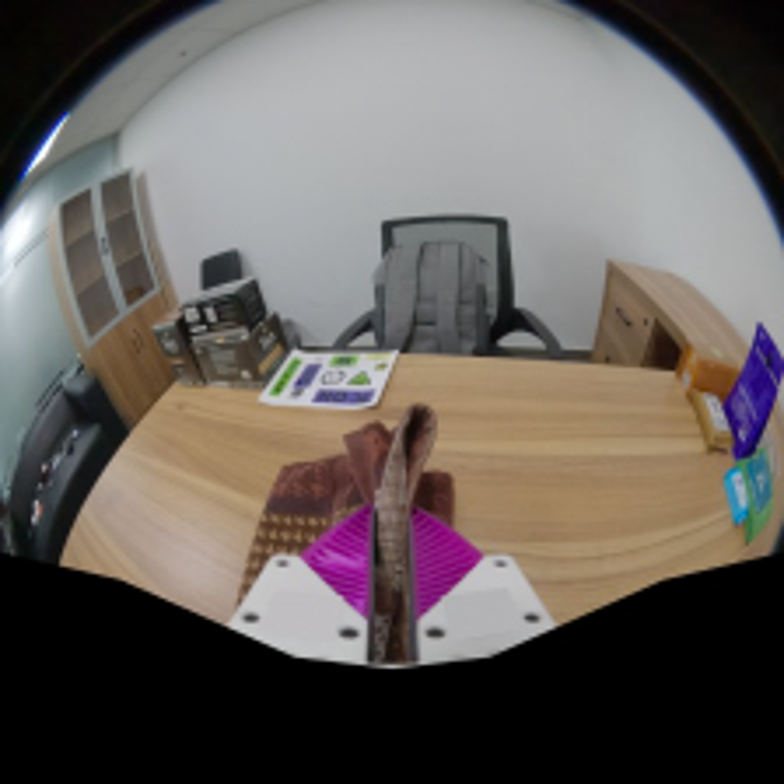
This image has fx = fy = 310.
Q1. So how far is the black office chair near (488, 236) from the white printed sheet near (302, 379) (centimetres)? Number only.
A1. 73.8

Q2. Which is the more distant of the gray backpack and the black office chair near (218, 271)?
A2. black office chair

